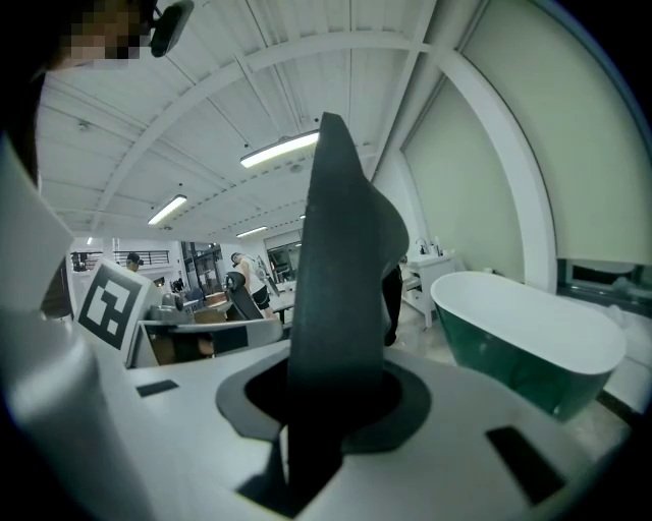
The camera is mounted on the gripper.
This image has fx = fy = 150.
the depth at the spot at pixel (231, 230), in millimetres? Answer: Roughly 4489 millimetres from the viewpoint.
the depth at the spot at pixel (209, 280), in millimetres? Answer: Roughly 4523 millimetres from the viewpoint.
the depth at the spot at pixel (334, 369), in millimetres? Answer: Roughly 64 millimetres from the viewpoint.
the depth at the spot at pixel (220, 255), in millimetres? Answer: Roughly 4664 millimetres from the viewpoint.
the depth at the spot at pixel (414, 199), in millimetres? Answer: Roughly 2167 millimetres from the viewpoint.
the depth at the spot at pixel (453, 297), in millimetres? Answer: Roughly 976 millimetres from the viewpoint.
